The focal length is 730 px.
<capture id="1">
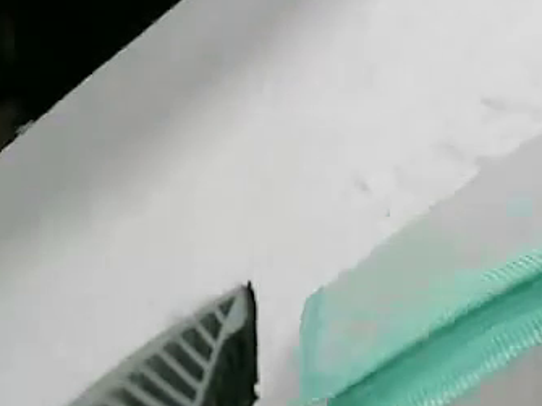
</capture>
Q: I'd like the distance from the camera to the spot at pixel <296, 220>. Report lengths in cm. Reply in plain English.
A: 36.5 cm from the camera.
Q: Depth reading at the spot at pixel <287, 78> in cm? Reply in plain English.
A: Roughly 41.9 cm.
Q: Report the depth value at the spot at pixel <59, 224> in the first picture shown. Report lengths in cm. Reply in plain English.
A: The depth is 46.0 cm.
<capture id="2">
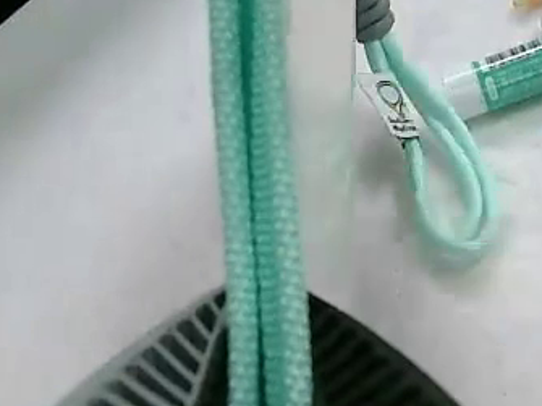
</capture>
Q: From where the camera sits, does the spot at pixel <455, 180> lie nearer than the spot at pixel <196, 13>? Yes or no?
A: Yes
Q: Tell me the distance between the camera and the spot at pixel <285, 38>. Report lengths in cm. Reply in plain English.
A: I'd estimate 10.6 cm.
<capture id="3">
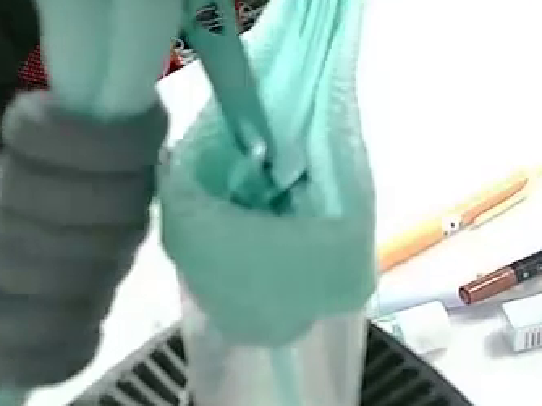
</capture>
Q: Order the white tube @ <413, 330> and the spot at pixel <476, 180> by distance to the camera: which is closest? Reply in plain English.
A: It looks like the white tube @ <413, 330> is nearer.
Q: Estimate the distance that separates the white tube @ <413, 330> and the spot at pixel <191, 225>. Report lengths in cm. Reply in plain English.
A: I'd say 24.3 cm.
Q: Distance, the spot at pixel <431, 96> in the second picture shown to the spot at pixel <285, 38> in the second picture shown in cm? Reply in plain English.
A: Estimated: 16.8 cm.
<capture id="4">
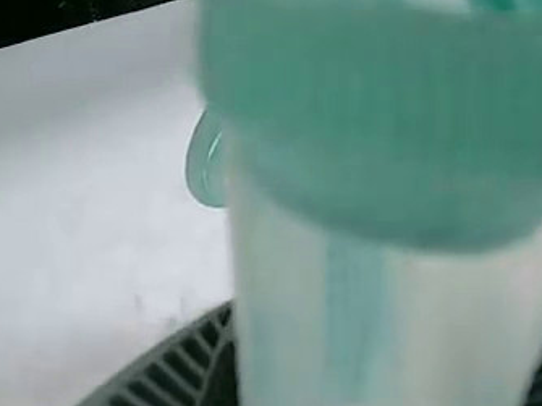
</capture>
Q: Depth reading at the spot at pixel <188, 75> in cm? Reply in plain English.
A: It's about 41.3 cm away.
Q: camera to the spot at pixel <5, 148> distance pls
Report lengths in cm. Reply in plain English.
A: Estimated at 37.9 cm.
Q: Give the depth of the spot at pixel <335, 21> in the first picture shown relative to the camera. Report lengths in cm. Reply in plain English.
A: Looks like 42.2 cm.
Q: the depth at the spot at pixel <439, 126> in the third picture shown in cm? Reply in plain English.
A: Approximately 43.0 cm.
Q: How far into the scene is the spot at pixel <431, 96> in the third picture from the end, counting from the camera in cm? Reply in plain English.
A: The camera is 26.3 cm from the spot at pixel <431, 96> in the third picture from the end.
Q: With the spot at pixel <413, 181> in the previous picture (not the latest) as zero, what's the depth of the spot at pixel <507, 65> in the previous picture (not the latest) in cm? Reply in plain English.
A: The spot at pixel <507, 65> in the previous picture (not the latest) is 7.2 cm farther back.
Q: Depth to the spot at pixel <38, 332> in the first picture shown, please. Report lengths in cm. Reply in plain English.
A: Roughly 42.4 cm from the viewpoint.
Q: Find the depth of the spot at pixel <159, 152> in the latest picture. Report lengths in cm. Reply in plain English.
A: Approximately 36.6 cm.
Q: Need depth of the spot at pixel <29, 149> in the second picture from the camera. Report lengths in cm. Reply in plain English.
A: Roughly 38.8 cm.
